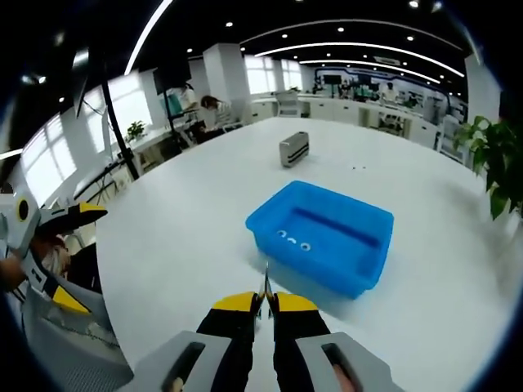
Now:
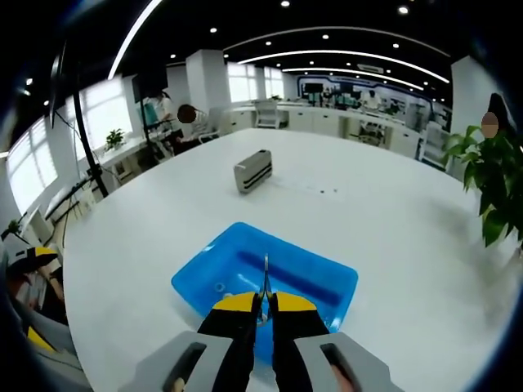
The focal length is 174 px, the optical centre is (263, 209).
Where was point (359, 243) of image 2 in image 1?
[388, 206]
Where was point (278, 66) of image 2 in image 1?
[295, 58]
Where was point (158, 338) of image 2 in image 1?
[219, 287]
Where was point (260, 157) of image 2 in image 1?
[300, 137]
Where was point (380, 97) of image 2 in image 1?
[398, 90]
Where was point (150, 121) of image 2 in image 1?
[175, 111]
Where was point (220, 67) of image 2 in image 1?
[237, 60]
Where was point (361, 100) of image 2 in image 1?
[379, 92]
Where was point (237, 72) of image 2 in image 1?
[255, 64]
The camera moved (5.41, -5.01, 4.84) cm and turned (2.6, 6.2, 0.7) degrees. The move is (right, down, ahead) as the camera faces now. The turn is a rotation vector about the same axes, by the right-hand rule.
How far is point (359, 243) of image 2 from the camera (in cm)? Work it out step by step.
Same point in image 1: (388, 206)
Lens distortion: too large to triangulate
Depth by eye ≈ 24.6 cm
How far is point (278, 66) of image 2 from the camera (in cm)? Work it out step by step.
Same point in image 1: (295, 58)
Lens distortion: too large to triangulate
Depth by eye ≈ 476.1 cm
